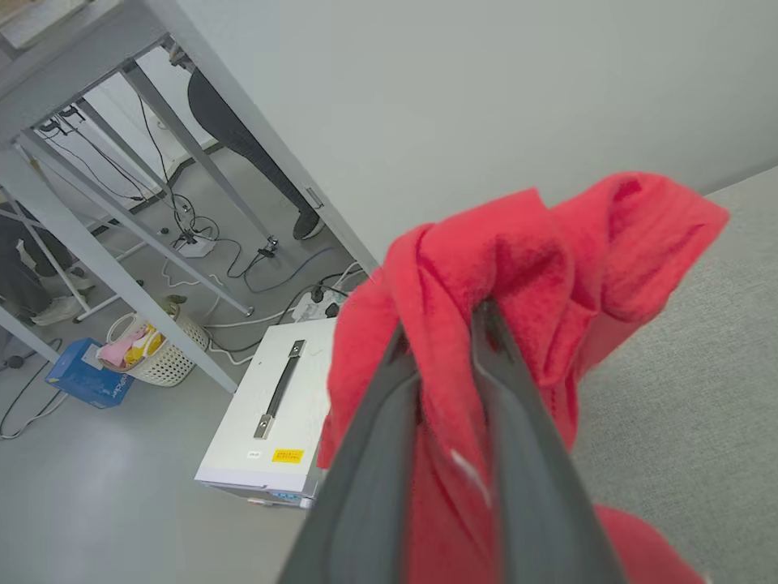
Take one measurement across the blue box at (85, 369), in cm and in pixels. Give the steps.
Actual span ≈ 19.5 cm
Opposite edges: (61, 355), (125, 392)
Span in pixels = √((125 - 61)² + (392 - 355)²) = 74 px
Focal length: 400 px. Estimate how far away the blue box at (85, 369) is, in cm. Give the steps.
Distance from the camera = focal length · actual span / span in pixels = 400 · 19.5 / 74 = 105.4 cm
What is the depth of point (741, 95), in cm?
48.4
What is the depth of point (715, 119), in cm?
50.5
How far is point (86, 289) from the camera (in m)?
1.757
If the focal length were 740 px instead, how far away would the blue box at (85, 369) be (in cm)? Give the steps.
Distance from the camera = focal length · actual span / span in pixels = 740 · 19.5 / 74 = 195.0 cm
